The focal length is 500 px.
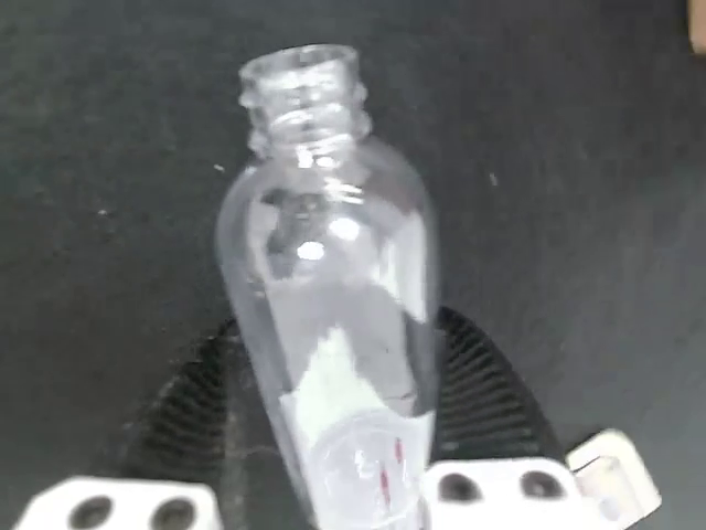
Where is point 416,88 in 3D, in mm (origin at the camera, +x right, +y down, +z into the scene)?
(16, -39, 114)

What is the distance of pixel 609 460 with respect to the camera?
21.2cm

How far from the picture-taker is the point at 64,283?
113 millimetres

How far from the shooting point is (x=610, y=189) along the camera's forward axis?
14.6 centimetres

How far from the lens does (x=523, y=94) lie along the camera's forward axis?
122 millimetres

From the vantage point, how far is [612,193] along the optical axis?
5.79 inches

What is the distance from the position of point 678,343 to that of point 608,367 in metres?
0.032

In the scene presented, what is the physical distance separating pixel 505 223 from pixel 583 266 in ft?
0.120

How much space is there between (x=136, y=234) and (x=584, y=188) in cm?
11.9

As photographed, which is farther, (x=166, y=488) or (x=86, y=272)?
(x=86, y=272)

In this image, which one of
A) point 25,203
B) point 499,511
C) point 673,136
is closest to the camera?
point 499,511

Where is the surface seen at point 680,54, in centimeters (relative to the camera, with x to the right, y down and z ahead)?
(8.6, -5.3, 12.9)

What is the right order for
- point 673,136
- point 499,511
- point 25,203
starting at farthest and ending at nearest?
point 673,136 → point 25,203 → point 499,511

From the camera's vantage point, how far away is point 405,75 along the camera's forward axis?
11.2 cm

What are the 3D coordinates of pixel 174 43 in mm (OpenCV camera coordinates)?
(-33, -41, 96)

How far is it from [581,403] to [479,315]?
0.073 m

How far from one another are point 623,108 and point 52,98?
13.5 cm

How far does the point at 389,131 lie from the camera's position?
0.117 meters

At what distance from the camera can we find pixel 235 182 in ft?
0.364

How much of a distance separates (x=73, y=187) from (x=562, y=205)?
4.90 inches

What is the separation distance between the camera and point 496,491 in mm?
75

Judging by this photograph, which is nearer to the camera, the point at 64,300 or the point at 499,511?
the point at 499,511
